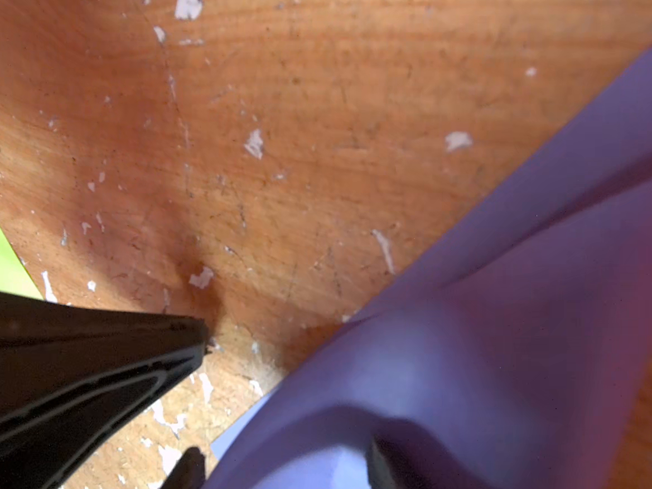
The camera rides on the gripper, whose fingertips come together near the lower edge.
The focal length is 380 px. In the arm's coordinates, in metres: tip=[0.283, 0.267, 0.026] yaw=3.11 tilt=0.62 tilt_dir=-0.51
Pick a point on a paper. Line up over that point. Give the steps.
Paper: at (486, 365)
Spot straight below the gripper: (302, 450)
Offset right in the image ≈ 0.040 m
Offset up in the image ≈ 0.033 m
Image right, in the arm's axes = (cos(yaw), sin(yaw)) = (cos(3.11), sin(3.11)) = (-1.000, 0.032)
Image up, in the arm's axes = (-sin(yaw), cos(yaw)) = (-0.032, -1.000)
Move = offset right × image right + offset up × image up = 0.040 × (-1.000, 0.032) + 0.033 × (-0.032, -1.000) = (-0.041, -0.032) m
Goal = tip + move = (0.283, 0.267) + (-0.041, -0.032) = (0.242, 0.235) m
Distance to move = √((-0.041)² + (-0.032)²) = 0.052 m
Lined up before the move (within 0.02 m)? 0.052 ≥ 0.02, so no
